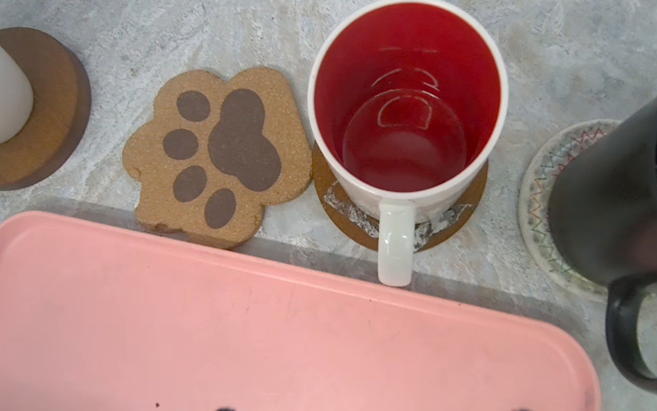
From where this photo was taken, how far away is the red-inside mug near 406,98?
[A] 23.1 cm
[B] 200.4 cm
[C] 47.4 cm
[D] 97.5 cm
[A]
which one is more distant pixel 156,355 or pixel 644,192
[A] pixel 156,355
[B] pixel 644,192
[A]
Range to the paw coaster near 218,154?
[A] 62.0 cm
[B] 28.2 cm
[B]
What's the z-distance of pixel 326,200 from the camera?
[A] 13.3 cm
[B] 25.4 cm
[B]
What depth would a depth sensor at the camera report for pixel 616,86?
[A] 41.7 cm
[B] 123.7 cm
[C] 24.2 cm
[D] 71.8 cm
[C]
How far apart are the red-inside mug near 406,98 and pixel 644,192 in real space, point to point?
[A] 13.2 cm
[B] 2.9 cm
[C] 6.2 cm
[A]
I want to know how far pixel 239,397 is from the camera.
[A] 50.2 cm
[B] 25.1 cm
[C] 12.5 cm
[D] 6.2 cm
[B]
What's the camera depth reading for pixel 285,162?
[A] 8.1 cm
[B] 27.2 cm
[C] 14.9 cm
[B]
